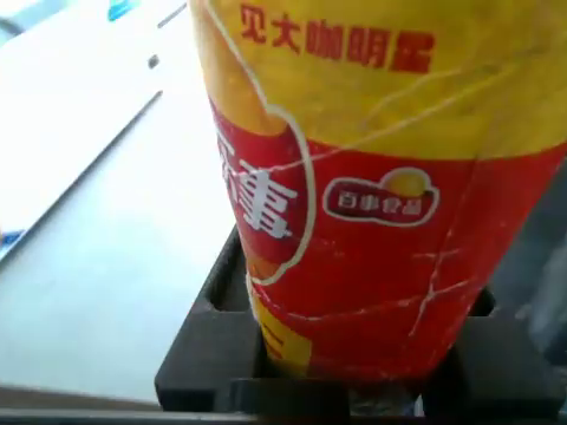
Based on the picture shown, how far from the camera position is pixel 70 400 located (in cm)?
29.8

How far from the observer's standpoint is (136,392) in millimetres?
290

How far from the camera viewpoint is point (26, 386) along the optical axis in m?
0.31

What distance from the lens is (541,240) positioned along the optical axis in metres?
0.32

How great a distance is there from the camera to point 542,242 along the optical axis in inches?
12.44

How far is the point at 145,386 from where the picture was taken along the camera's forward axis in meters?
0.29

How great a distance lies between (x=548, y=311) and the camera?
0.23 metres
